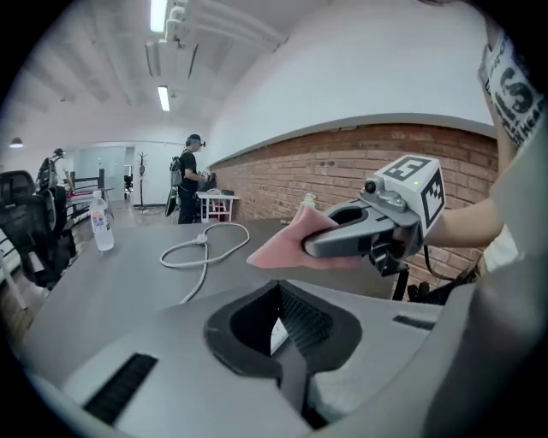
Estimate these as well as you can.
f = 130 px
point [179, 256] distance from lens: 360 millimetres.
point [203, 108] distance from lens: 2914 millimetres.
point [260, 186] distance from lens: 1533 millimetres.
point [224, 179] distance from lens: 2731 millimetres.
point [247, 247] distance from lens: 500 millimetres.
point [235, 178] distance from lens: 2210 millimetres.
